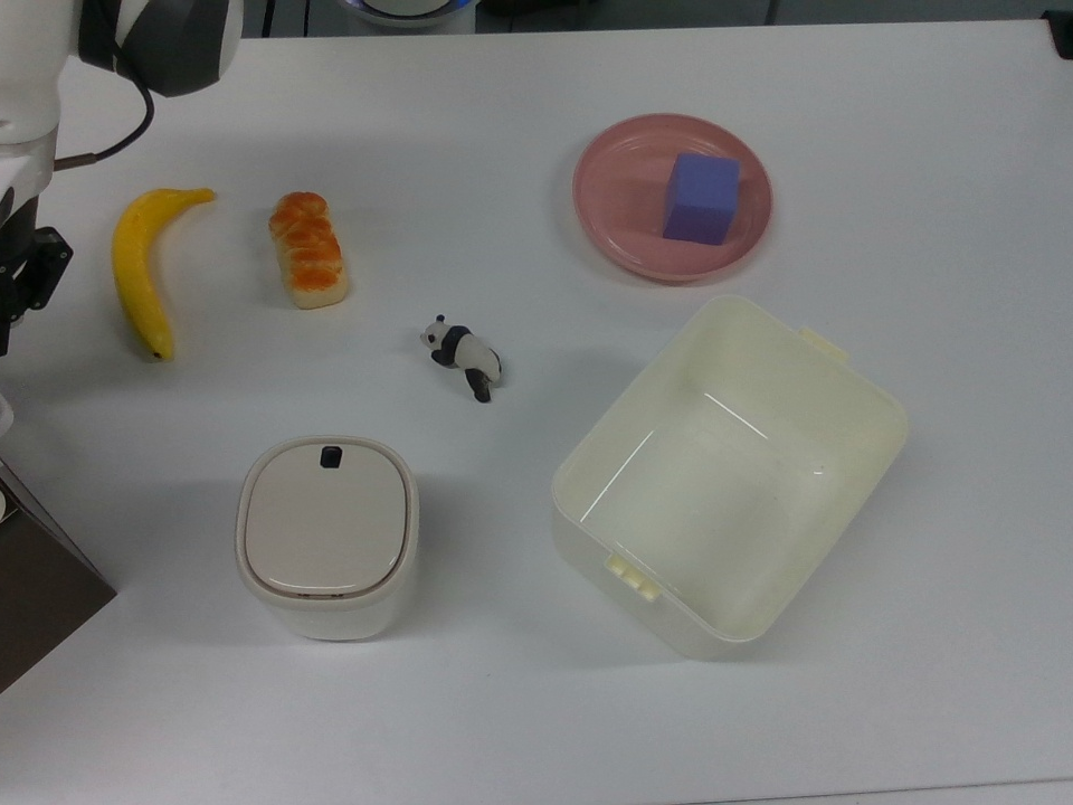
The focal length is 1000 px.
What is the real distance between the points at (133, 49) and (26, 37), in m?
0.089
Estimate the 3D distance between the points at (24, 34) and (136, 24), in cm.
8.8
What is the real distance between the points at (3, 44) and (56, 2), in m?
0.036
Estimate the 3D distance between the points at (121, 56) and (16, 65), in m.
0.091
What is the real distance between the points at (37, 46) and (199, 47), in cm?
10.5
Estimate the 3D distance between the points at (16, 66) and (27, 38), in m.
0.018
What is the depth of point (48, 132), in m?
0.603
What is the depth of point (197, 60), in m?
0.627
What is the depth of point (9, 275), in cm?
69.5
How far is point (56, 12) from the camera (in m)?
0.541
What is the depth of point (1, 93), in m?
0.555
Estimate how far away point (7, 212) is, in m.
0.595
